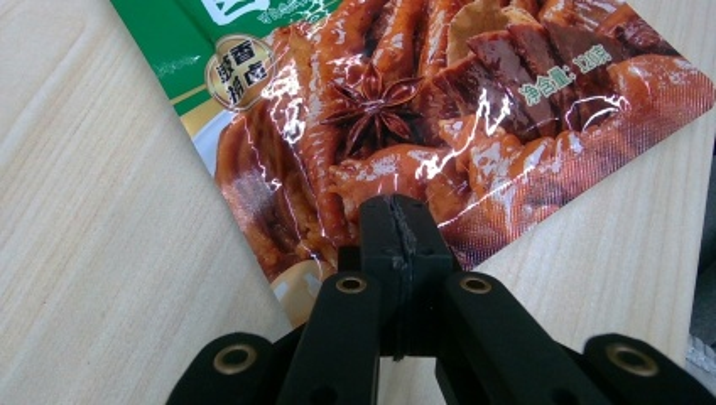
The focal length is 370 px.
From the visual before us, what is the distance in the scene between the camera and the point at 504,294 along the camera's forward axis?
67 mm

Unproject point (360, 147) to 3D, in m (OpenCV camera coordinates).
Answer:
(0.001, -0.017, 0.112)

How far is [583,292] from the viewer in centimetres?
11.6

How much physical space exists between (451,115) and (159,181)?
0.321 feet

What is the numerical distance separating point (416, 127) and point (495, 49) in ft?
0.132

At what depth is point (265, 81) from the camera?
11.8 cm

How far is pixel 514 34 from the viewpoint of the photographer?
0.124 meters

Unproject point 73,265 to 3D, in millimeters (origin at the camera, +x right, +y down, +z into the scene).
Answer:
(-88, 20, 113)

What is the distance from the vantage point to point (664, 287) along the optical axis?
0.382 ft

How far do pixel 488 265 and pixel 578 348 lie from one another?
1.42 inches

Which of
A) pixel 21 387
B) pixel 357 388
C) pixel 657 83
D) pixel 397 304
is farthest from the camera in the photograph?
pixel 657 83

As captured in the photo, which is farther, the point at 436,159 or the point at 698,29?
the point at 698,29

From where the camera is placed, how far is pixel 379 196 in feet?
0.361

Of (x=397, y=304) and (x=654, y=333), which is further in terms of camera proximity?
(x=654, y=333)

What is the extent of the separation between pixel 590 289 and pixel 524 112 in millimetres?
61

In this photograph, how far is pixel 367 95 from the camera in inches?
4.58

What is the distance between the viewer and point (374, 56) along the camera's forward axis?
12.0cm

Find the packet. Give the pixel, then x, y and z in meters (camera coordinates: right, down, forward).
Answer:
[423,110], at (0.021, -0.029, 0.115)
